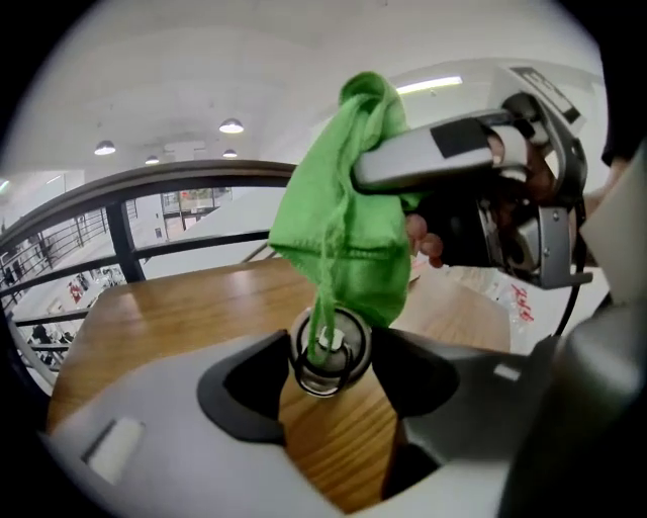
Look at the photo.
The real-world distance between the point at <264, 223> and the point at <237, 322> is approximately 181.2 cm.
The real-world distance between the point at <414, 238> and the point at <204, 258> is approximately 203.9 cm.
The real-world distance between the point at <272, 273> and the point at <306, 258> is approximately 30.7 cm.
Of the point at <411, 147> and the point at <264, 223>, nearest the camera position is the point at <411, 147>.
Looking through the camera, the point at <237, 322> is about 21.9 cm away.
